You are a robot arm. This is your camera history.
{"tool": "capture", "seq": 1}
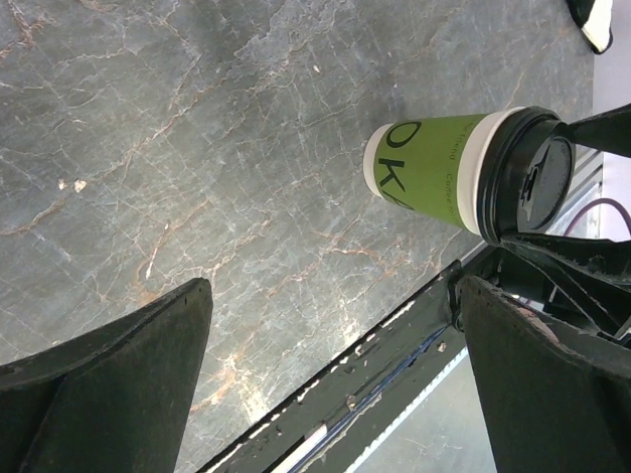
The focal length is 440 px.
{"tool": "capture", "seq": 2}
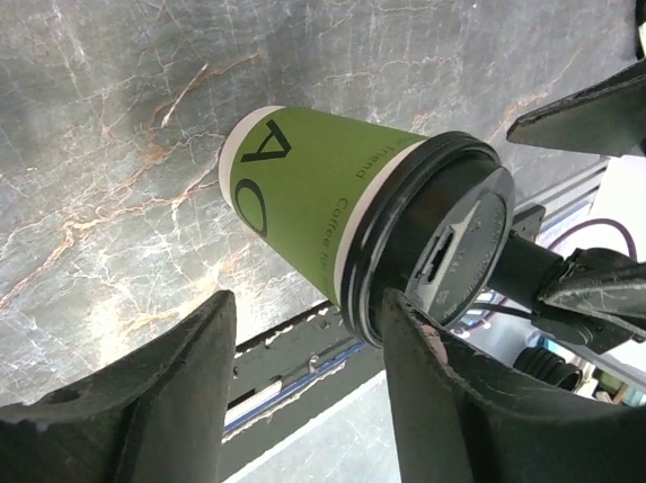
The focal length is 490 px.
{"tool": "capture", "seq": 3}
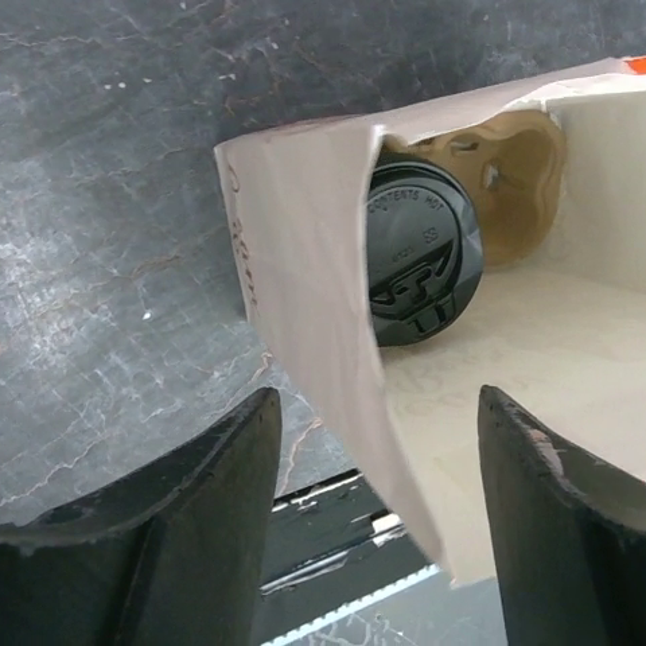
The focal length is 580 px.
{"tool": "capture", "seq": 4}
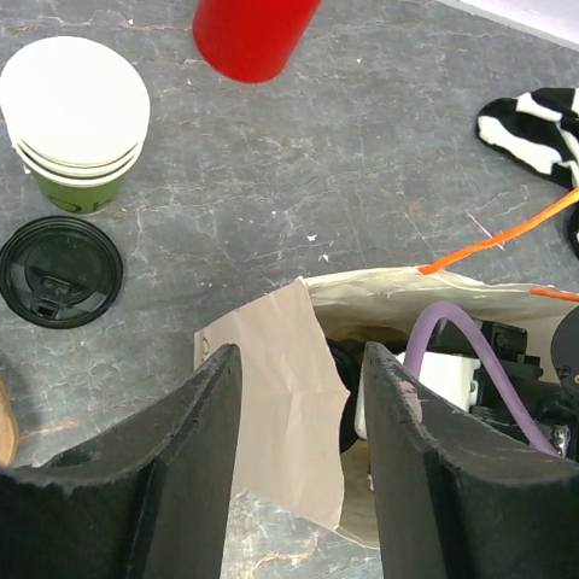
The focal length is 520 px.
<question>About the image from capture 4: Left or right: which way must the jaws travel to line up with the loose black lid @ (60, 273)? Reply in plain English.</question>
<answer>Left, as far as I can tell.</answer>
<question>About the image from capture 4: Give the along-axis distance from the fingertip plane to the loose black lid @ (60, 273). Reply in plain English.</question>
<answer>I'd say 20.3 cm.</answer>
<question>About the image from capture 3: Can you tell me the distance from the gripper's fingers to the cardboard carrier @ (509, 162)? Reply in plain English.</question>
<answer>Distance is 29.5 cm.</answer>
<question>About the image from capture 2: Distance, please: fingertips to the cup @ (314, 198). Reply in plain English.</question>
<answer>The fingertips are 4.5 cm from the cup @ (314, 198).</answer>
